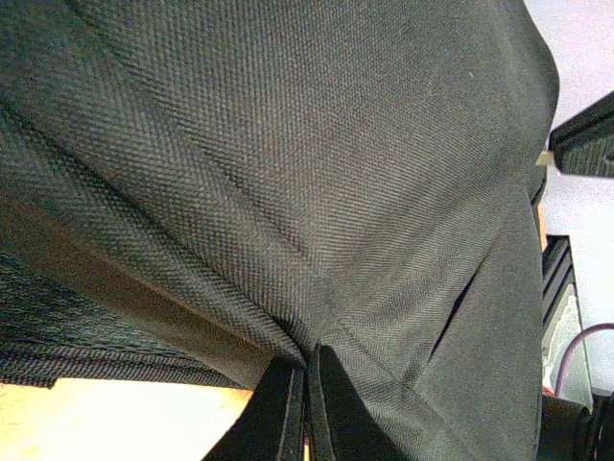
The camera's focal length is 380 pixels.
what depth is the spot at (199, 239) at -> 6.4 cm
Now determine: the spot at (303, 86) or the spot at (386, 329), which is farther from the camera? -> the spot at (386, 329)
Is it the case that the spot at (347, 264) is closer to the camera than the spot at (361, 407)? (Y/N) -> N
